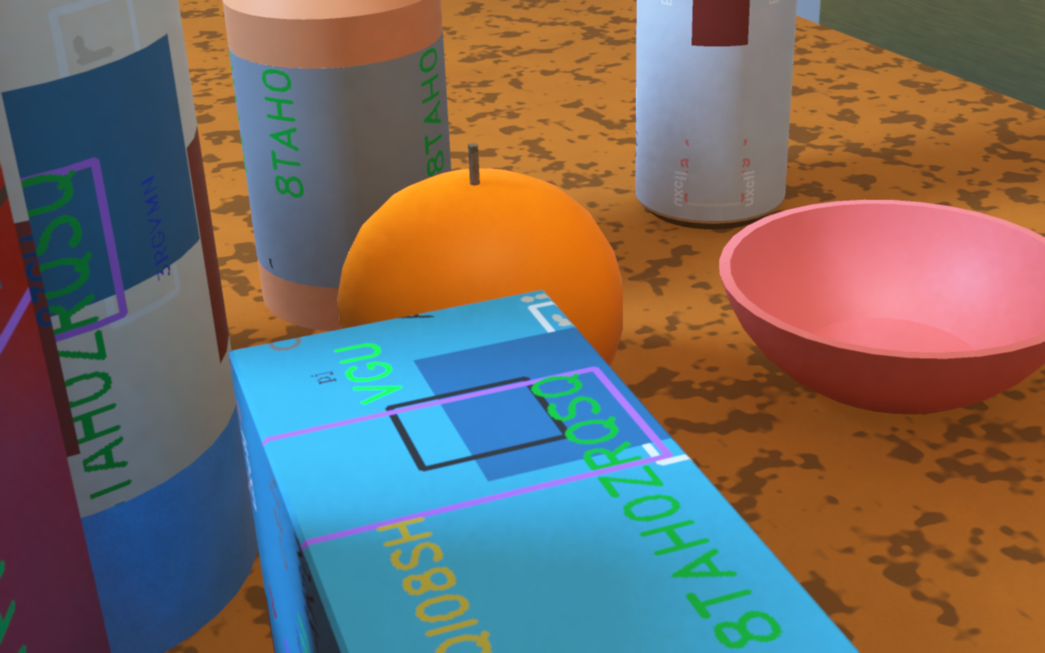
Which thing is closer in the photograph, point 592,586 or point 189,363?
point 592,586

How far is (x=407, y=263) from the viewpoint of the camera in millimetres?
325

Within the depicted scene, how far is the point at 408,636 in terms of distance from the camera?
18.0 cm

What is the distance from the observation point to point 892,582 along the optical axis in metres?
0.306

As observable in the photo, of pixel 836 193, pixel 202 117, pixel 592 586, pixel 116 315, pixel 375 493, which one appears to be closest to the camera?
pixel 592 586

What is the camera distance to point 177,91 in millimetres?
264

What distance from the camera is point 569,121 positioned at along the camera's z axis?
577mm

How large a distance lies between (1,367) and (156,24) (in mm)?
100

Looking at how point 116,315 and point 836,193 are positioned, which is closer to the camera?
point 116,315

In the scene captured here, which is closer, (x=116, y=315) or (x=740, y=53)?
(x=116, y=315)

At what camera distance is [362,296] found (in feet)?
1.090

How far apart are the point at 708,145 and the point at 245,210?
0.171 metres

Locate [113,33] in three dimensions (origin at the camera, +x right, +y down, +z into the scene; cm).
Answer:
(-7.2, -5.1, 24.1)

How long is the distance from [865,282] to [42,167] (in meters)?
0.254

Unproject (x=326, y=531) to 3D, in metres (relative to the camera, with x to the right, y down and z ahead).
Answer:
(-0.029, 0.030, 0.201)

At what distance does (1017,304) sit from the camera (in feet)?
1.267

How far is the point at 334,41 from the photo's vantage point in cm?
37.6

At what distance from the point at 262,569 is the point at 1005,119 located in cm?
40.4

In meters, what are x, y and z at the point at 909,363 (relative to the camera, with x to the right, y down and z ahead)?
(0.093, 0.009, 0.331)

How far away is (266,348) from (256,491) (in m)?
0.026

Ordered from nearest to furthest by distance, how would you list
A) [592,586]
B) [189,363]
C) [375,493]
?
[592,586]
[375,493]
[189,363]

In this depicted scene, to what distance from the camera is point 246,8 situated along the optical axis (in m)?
0.380
